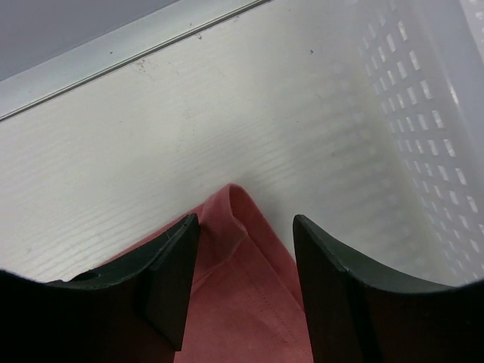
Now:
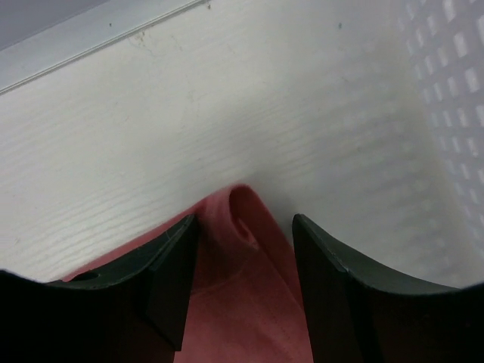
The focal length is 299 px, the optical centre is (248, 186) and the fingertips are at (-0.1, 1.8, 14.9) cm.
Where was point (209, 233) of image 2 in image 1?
[208, 231]
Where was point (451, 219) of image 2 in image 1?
[413, 210]
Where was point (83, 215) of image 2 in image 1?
[91, 222]
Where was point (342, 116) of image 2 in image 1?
[317, 126]
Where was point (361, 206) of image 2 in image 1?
[338, 202]
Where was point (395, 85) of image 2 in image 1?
[360, 99]
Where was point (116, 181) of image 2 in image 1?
[121, 191]
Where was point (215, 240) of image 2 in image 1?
[213, 236]
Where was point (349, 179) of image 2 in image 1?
[326, 179]
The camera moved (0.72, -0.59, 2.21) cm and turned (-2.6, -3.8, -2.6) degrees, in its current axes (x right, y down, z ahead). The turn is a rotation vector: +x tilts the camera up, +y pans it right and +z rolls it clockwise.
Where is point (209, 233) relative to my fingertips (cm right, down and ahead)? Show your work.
Same point in image 1: (208, 231)
Lens distortion: small
Corrected for the turn = (208, 231) rotated by (2.6, 3.8, 2.6) degrees = (227, 216)
Parallax in x = 227 - 209 = 18 px
Pixels from centre = 227 - 248 = -21 px
Depth = (focal length * move right - pixels from centre * move ahead) / parallax = (299 * 0.72 - (-21) * 2.21) / 18 = (215.28 - (-46.41)) / 18 = 261.69 / 18 = 14.5 cm
Right of the camera = (x - centre x) * depth / focal length = (209 - 248) * 14.5 / 299 = -1.9 cm
Down from the camera = (y - centre y) * depth / focal length = (233 - 186) * 14.5 / 299 = 2.3 cm
Offset = (right, down, depth) - fingertips = (-1.9, 2.3, 14.5) - (-0.1, 1.8, 14.9) = (-1.8, 0.5, -0.4) cm
Is that point where the fingertips would close? yes
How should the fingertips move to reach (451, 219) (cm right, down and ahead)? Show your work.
Same point in image 1: (413, 210)
Lens distortion: small
Corrected for the turn = (413, 210) rotated by (2.6, 3.8, 2.6) degrees = (438, 205)
Parallax in y = 205 - 219 = -14 px
Pixels from centre = 205 - 186 = 19 px
Depth = (focal length * move down - pixels from centre * move ahead) / parallax = (299 * (-0.59) - 19 * 2.21) / (-14) = (-176.41 - 41.99) / (-14) = -218.4 / (-14) = 15.6 cm
Right of the camera ≈ 10.8 cm
Down from the camera ≈ 1.8 cm
Offset = (right, down, depth) - fingertips = (10.8, 1.8, 15.6) - (-0.1, 1.8, 14.9) = (10.9, 0.0, 0.7) cm
Is that point where the fingertips would close? no
